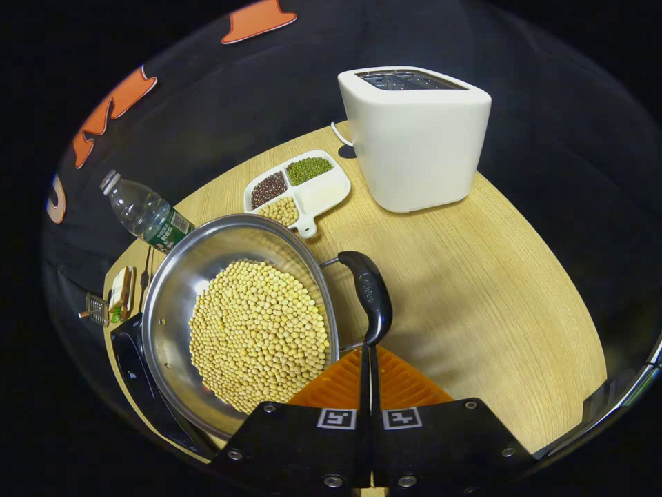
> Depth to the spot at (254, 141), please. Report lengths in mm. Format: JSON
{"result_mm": 455}
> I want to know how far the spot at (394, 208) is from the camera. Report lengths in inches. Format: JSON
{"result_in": 8.4}
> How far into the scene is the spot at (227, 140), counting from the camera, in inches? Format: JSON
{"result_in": 16.9}
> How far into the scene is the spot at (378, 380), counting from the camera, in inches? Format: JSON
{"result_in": 3.5}
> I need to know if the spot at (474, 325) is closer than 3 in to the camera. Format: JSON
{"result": false}
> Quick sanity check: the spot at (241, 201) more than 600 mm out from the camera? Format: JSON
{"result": false}
